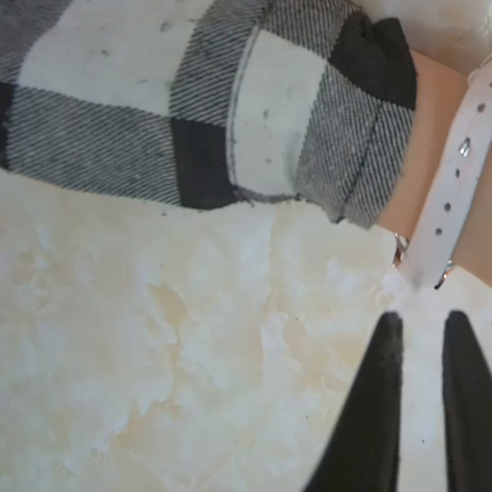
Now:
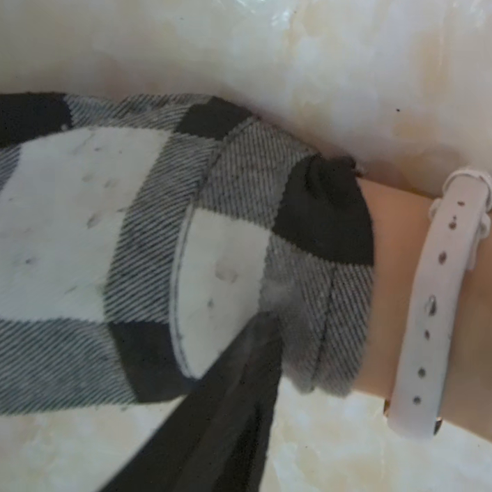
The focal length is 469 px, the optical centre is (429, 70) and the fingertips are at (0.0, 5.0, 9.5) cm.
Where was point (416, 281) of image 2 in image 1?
[453, 127]
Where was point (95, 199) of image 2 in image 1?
[168, 9]
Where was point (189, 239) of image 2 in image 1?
[252, 54]
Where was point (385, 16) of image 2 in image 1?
out of view
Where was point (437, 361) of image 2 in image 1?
[464, 197]
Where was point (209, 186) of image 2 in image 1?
[274, 13]
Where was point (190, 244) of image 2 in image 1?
[253, 59]
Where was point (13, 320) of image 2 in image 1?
[86, 101]
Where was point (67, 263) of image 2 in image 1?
[139, 58]
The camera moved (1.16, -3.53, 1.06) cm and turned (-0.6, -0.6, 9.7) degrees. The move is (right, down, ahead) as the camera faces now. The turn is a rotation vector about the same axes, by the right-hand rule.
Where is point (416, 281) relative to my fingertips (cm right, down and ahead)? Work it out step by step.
Same point in image 1: (453, 127)
Lens distortion: small
Corrected for the turn = (453, 127) rotated by (0.6, 0.6, -9.7) degrees = (467, 117)
Parallax in y = 117 − 281 = -164 px
Pixels from centre = 117 − 70 = 47 px
Depth = (focal length × move down − pixels from centre × move ahead) ÷ parallax = (469 × (-3.53) − 47 × 1.06) ÷ (-164) = (-1655.57 − 49.82) ÷ (-164) = -1705.39 ÷ (-164) = 10.4 cm
Right of the camera ≈ -0.3 cm
Down from the camera ≈ 4.4 cm
From the fingertips = (right, down, depth) − fingertips = (-0.3, 4.4, 10.4) − (0.0, 5.0, 9.5) = (-0.3, -0.6, 0.9) cm
If I closed now, would that point be between the fingertips? maybe
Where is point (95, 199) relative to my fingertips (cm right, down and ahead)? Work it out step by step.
Same point in image 1: (168, 9)
Lens distortion: small
Corrected for the turn = (168, 9) rotated by (0.6, 0.6, -9.7) degrees = (167, 49)
Parallax in y = 49 − 199 = -150 px
Pixels from centre = 49 − 70 = -21 px
Depth = (focal length × move down − pixels from centre × move ahead) ÷ parallax = (469 × (-3.53) − (-21) × 1.06) ÷ (-150) = (-1655.57 − (-22.26)) ÷ (-150) = -1633.31 ÷ (-150) = 10.9 cm
Right of the camera ≈ -7.8 cm
Down from the camera ≈ 2.8 cm
From the fingertips = (right, down, depth) − fingertips = (-7.8, 2.8, 10.9) − (0.0, 5.0, 9.5) = (-7.8, -2.2, 1.4) cm
If I closed now, would that point be between the fingertips? no
